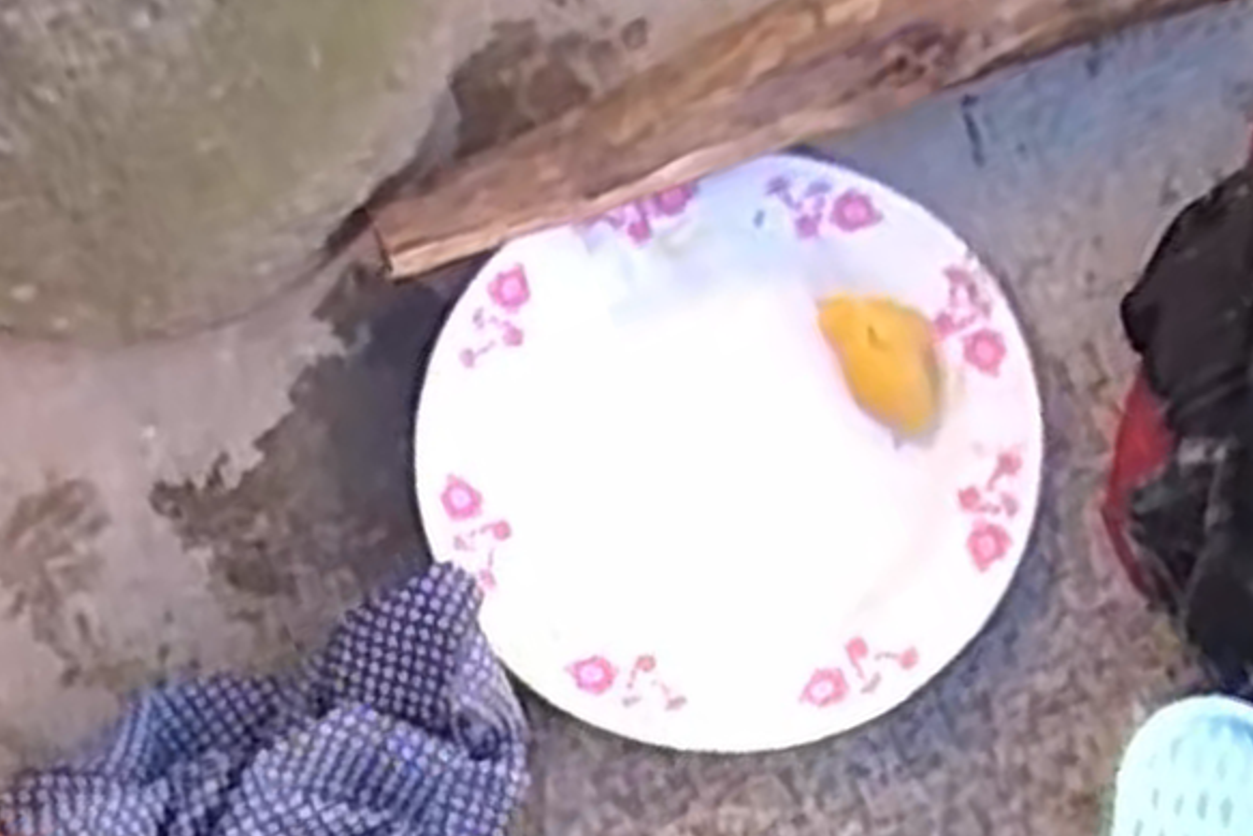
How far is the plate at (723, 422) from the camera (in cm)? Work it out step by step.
Edges: (411, 454), (1043, 454)
True size ~ 18.2 cm
Apparent size = 1043 - 411 = 632 px
Focal length ~ 1720 px
Depth = focal length * true size / apparent size = 1720 * 18.2 / 632 = 49.5 cm
